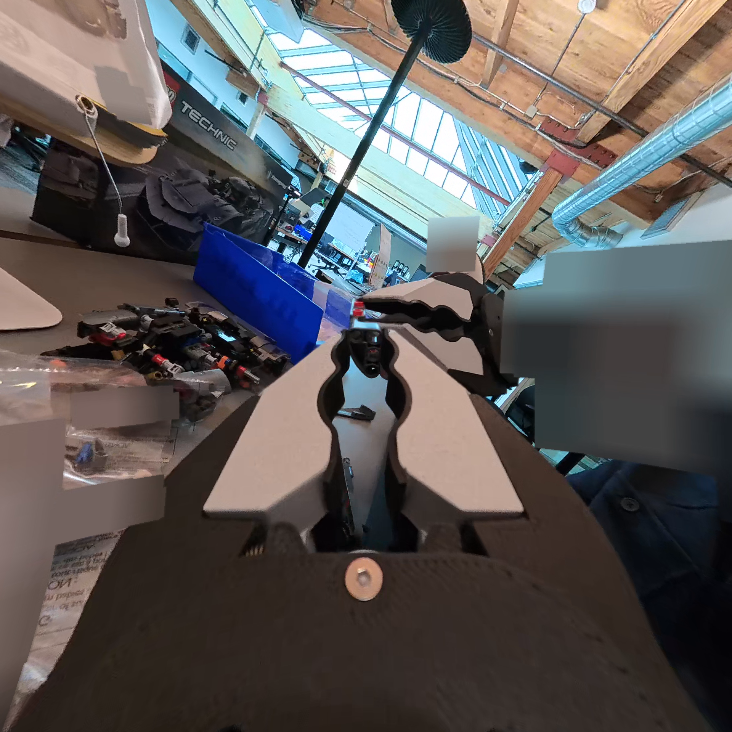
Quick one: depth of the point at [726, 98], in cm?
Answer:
Close to 168 cm.
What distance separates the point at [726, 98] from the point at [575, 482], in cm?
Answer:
It comes to 269 cm.
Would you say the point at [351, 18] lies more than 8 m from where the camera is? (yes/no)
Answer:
no
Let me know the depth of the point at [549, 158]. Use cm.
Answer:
Looks like 352 cm.
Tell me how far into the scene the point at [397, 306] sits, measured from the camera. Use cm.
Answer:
Close to 18 cm.
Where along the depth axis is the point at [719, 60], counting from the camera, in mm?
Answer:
Approximately 2277 mm.
